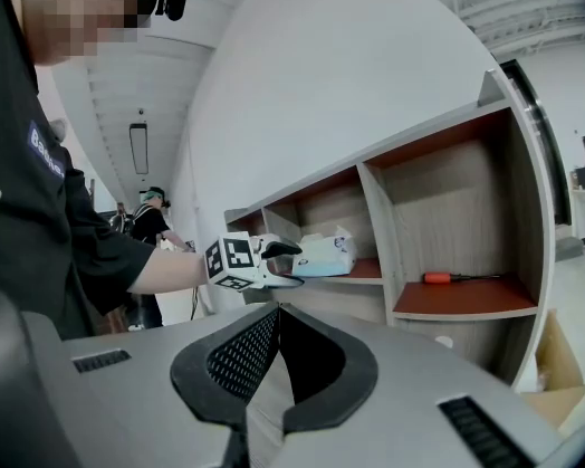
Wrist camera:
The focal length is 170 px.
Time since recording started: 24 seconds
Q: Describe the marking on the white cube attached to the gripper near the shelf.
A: black-and-white square fiducial patterns
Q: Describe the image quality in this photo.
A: The view is brightly lit with strong wide-angle distortion, and a patch at the top left is pixelated.
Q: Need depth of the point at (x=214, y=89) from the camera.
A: It's roughly 34.8 inches from the lens.
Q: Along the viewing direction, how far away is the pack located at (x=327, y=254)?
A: About 14.7 inches.
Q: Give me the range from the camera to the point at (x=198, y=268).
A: Roughly 12.0 inches from the viewpoint.
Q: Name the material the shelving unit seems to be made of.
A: wood or wood-look board
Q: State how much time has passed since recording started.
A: 24 seconds have passed since recording started.
